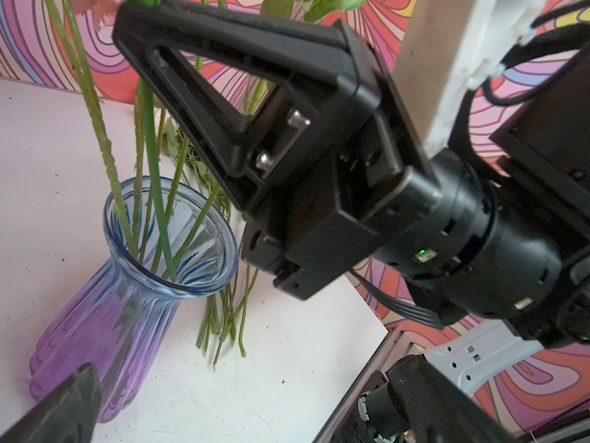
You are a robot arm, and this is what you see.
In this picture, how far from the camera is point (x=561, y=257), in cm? 16.6 centimetres.
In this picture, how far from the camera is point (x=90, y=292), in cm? 23.9 centimetres.
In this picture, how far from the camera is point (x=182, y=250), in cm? 25.0 centimetres.
